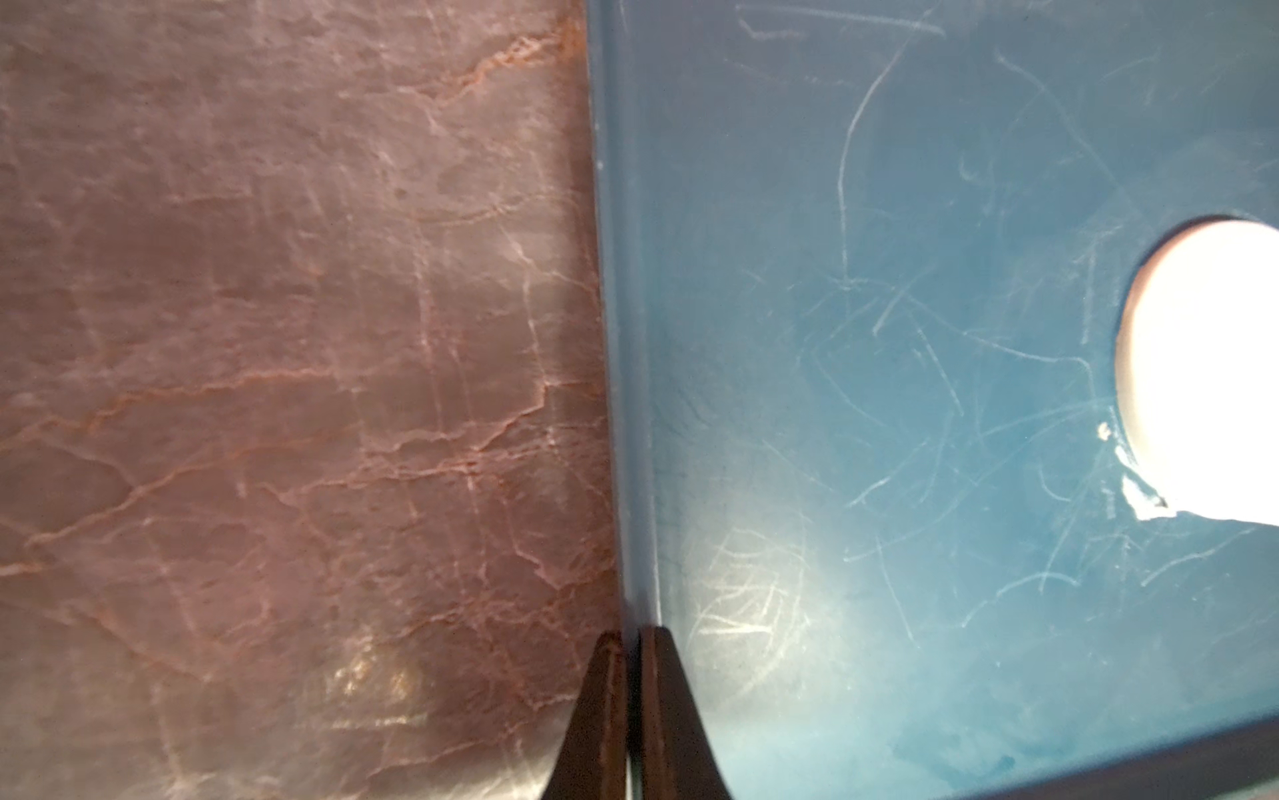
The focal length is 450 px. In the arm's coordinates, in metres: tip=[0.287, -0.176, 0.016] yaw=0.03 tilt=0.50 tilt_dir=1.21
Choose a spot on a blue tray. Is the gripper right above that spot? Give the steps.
Blue tray: pixel (894, 187)
Spot straight below the gripper: (631, 640)
Offset right in the image: about 0.060 m
Offset up in the image: about 0.094 m
Image right, in the arm's axes = (cos(yaw), sin(yaw)) = (cos(0.03), sin(0.03)) = (1.000, 0.030)
Image up, in the arm's axes = (-sin(yaw), cos(yaw)) = (-0.030, 1.000)
Move = offset right * image right + offset up * image up = 0.060 * (1.000, 0.030) + 0.094 * (-0.030, 1.000) = (0.057, 0.096) m
Goal = tip + move = (0.287, -0.176) + (0.057, 0.096) = (0.344, -0.080) m
Length of the move = sqrt(0.057^2 + 0.096^2) = 0.112 m
Lined up (within 0.02 m)? 0.112 >= 0.02, so no
